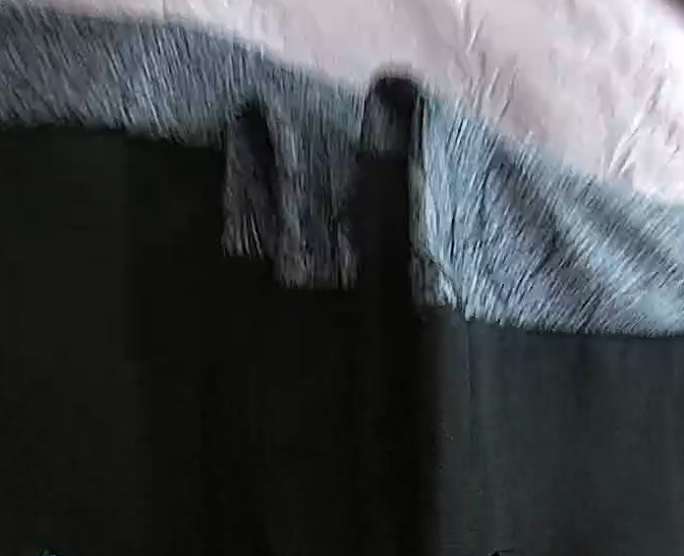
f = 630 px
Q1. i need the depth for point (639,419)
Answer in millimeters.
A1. 193 millimeters

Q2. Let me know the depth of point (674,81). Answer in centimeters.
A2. 27.2 centimeters

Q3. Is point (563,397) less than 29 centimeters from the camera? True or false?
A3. true

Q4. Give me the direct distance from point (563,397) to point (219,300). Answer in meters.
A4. 0.104 meters

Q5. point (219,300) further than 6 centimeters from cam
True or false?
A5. true

